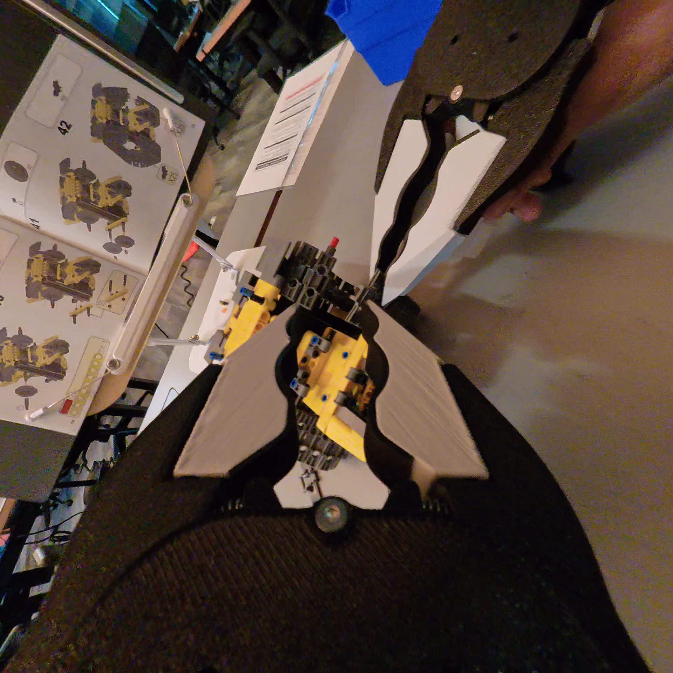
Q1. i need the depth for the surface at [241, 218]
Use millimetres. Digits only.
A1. 556

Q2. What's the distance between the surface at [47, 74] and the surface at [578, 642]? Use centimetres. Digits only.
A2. 45.7

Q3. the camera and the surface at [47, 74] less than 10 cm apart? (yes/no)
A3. no

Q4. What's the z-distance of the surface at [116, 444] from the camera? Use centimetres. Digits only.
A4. 217.8

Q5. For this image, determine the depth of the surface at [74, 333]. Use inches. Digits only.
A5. 11.2

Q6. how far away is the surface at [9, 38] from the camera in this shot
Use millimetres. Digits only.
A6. 244

